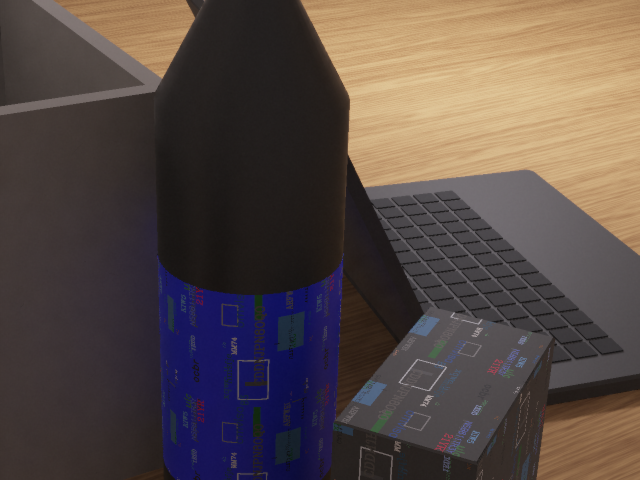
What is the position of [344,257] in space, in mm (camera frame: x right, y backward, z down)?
(17, -859, 12)

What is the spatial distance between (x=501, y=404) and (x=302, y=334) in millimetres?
113

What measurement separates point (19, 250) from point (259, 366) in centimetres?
13.0

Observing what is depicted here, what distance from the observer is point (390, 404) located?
1.630 ft

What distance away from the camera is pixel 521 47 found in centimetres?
143.5

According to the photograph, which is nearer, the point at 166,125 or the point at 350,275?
the point at 166,125

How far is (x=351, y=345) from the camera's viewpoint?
823 mm

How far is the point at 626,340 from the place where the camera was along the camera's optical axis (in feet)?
2.680

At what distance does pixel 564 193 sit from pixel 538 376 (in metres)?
0.548

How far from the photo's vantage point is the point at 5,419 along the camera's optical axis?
0.632 meters

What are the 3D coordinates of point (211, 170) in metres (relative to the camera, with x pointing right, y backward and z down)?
(-0.046, -0.533, -0.030)

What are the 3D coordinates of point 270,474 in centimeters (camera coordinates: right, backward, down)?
(-2.4, -60.2, 11.3)

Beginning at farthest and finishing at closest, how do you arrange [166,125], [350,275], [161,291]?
[350,275], [161,291], [166,125]

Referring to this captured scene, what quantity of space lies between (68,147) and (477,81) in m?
0.794

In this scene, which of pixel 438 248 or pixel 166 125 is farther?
pixel 438 248

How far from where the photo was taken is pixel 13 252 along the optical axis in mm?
597

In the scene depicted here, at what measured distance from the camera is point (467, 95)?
1279mm

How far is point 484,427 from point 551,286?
409 millimetres

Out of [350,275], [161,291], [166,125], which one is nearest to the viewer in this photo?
[166,125]

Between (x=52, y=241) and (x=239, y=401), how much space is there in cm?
12.1

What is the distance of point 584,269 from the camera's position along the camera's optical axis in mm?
907

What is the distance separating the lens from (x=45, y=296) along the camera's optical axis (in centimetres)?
61.5
